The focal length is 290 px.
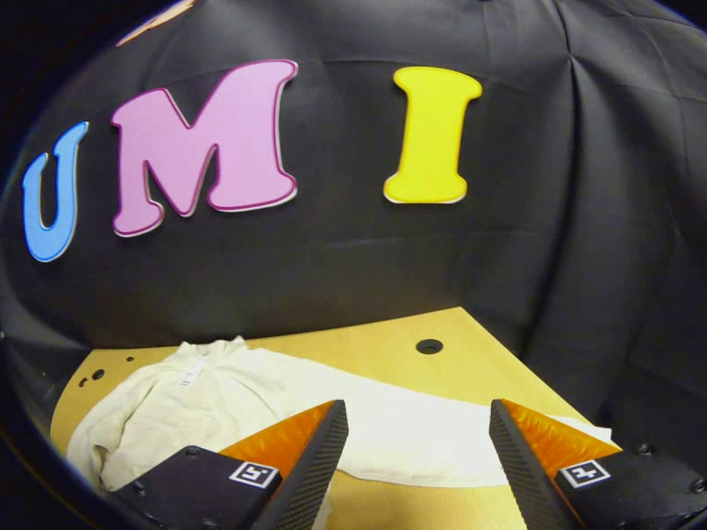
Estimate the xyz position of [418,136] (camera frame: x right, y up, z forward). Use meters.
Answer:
(0.104, 0.265, 0.457)

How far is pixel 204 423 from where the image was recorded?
345 mm

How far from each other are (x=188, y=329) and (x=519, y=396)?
2.244 ft

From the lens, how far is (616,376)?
0.417 metres

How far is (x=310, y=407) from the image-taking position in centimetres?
38.6

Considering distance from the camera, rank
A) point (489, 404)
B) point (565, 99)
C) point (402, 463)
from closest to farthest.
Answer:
point (402, 463)
point (489, 404)
point (565, 99)

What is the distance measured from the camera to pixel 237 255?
0.498 metres

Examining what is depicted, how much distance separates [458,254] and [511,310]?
0.771 ft

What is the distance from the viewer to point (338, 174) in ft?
1.527

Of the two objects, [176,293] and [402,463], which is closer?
[402,463]

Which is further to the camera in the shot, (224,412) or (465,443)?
(224,412)

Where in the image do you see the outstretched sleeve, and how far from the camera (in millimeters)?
(419,439), 307 millimeters

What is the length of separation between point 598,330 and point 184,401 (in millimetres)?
881

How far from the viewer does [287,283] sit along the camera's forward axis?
552 millimetres

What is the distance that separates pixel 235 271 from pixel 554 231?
0.699 meters

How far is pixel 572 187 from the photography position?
48.7cm

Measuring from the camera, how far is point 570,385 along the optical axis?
514mm

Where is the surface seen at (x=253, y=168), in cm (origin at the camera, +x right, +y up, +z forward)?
(-17.1, 17.9, 42.7)
